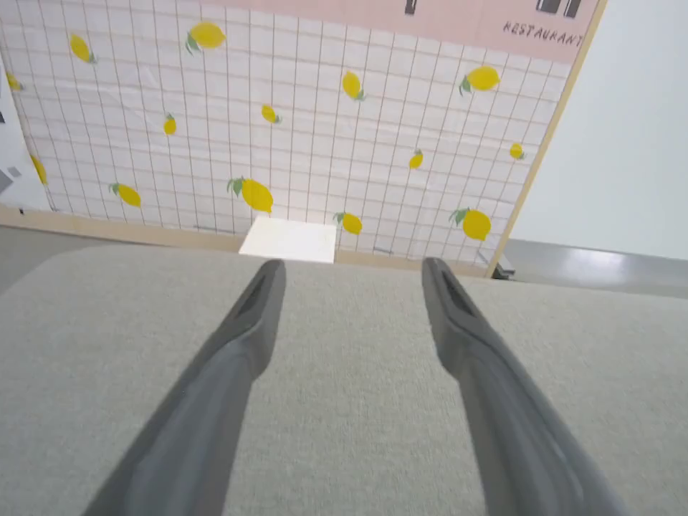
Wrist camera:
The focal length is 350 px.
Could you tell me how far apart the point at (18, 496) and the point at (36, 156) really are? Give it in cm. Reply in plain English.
Straight line: 93.9 centimetres.
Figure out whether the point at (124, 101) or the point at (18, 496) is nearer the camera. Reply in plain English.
The point at (18, 496).
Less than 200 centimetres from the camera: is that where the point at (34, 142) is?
yes
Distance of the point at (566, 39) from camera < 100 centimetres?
yes
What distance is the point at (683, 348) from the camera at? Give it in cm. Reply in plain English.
38.8 centimetres or so.
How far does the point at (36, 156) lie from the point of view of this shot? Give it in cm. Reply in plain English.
Approximately 82.6 centimetres.
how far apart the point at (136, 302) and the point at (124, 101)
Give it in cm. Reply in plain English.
That's roughly 64.2 centimetres.
